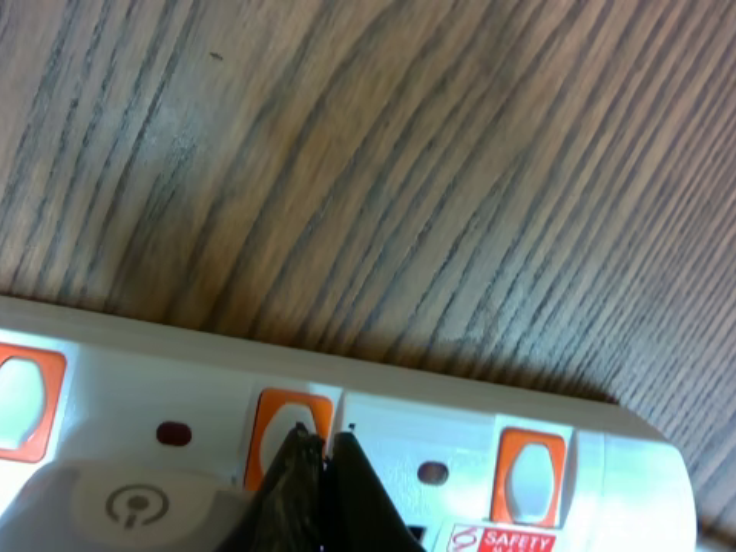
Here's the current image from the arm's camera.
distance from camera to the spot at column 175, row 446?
The estimated depth of the spot at column 175, row 446 from the camera is 3.8 in.
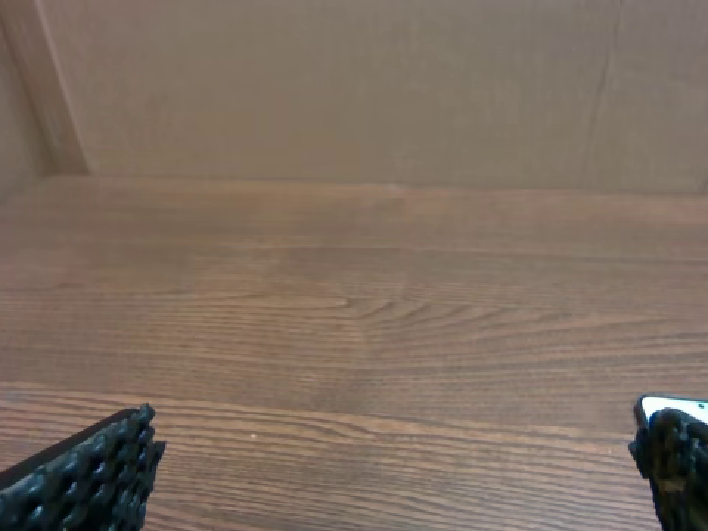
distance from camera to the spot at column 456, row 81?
The estimated depth of the spot at column 456, row 81 from the camera is 21.5 in.
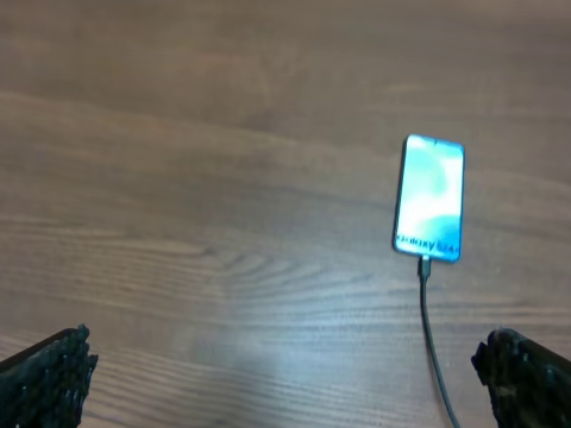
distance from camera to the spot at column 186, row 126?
The estimated depth of the spot at column 186, row 126 from the camera is 19.3 in.
